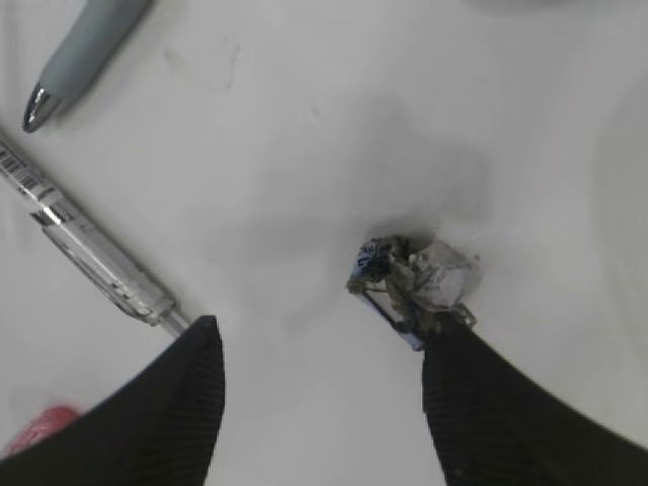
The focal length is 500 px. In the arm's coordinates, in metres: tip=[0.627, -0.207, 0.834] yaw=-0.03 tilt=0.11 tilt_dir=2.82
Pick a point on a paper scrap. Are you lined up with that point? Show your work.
Paper scrap: pixel (414, 285)
Going straight down, the gripper lands at: (332, 250)
Error right in the image ≈ 0.025 m
Error up in the image ≈ 0.000 m
Image right, in the arm's axes = (cos(yaw), sin(yaw)) = (cos(-0.03), sin(-0.03)) = (1.000, -0.030)
Image up, in the arm's axes = (-sin(yaw), cos(yaw)) = (0.030, 1.000)
Move = error right × image right + error up × image up = 0.025 × (1.000, -0.030) + 0.000 × (0.030, 1.000) = (0.025, -0.001) m
New position = tip + move = (0.627, -0.207) + (0.025, -0.001) = (0.652, -0.208) m
Length of the move = √(0.025² + (-0.001)²) = 0.025 m
Lined up (within 0.02 m)? 0.025 ≥ 0.02, so no
